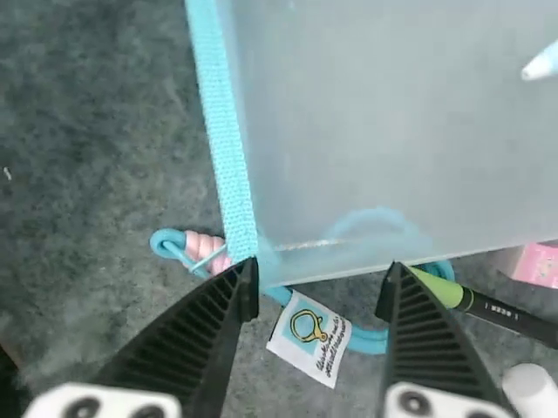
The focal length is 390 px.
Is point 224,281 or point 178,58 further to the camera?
point 178,58

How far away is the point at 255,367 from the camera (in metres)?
0.173

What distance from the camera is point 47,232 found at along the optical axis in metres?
0.153

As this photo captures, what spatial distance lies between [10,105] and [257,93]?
0.088m

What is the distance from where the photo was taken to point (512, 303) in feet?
0.567

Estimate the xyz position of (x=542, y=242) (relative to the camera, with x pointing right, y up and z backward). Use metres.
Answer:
(0.108, -0.014, -0.166)

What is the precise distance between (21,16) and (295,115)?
100 millimetres

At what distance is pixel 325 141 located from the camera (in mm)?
150

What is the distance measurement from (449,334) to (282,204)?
7.9 centimetres

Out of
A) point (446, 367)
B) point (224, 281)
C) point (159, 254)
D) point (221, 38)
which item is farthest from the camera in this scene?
point (159, 254)

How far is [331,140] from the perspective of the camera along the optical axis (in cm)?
15.0

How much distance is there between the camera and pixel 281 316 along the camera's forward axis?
16.7 cm

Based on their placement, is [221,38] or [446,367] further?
[221,38]

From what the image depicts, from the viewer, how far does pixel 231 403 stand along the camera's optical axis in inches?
6.94

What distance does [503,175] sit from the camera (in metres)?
0.158

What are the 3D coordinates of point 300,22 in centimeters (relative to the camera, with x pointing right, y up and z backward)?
(0.4, 6.6, -13.9)

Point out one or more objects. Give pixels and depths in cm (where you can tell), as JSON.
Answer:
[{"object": "zip cord", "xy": [187, 248]}, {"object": "pouch", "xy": [375, 131], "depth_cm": 15.0}]

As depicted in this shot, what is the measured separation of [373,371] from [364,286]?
4.2cm
